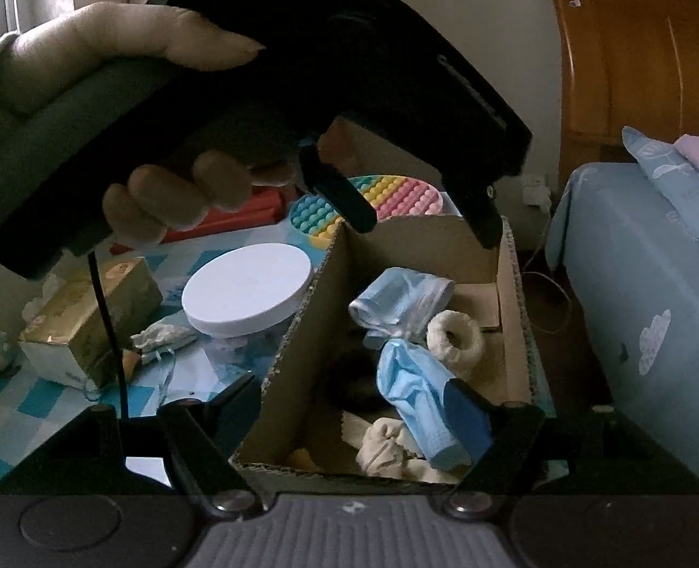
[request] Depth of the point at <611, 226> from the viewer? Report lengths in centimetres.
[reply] 71.1 cm.
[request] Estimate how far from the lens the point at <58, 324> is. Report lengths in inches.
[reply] 11.3 in.
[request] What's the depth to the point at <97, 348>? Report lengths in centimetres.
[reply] 29.9 cm.
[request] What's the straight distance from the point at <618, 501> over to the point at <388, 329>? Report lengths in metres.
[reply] 0.220 m.
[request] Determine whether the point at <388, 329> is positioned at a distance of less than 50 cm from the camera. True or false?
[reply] True.
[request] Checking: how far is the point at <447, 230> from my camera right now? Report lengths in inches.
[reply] 12.5 in.
